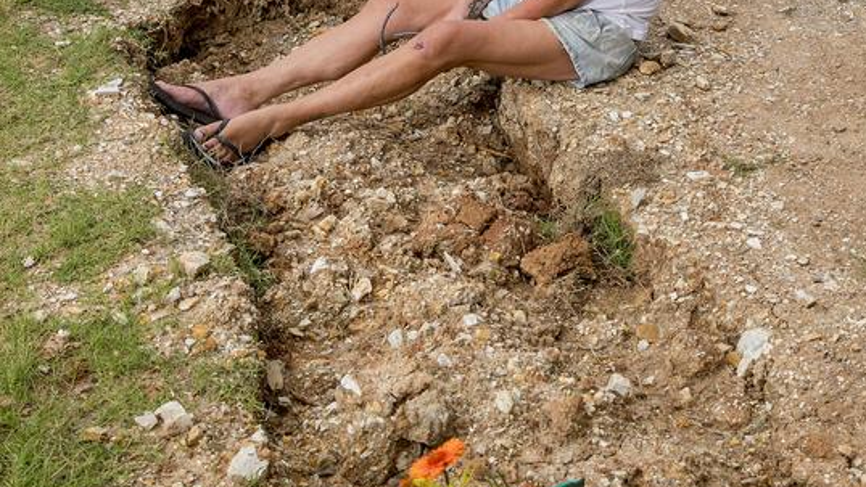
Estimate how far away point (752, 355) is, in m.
3.75
